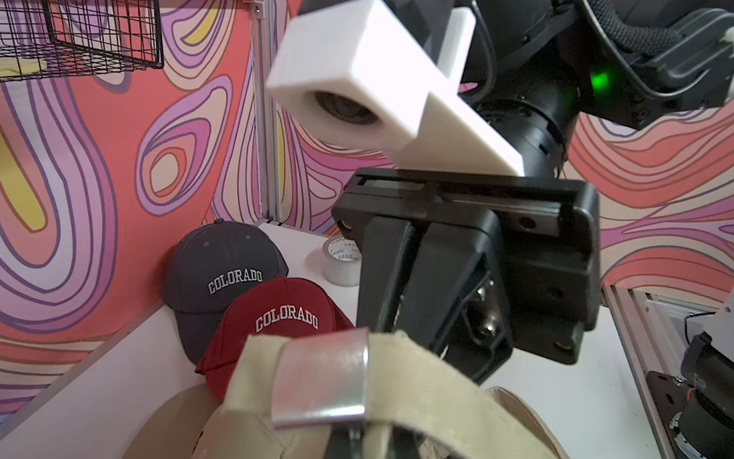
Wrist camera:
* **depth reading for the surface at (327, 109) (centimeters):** 11
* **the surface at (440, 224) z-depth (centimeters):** 14
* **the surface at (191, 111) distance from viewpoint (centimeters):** 65
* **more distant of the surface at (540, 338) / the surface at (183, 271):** surface at (183, 271)
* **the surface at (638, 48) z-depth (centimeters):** 18
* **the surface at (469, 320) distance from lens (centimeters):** 15
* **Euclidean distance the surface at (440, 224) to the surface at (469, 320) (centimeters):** 4
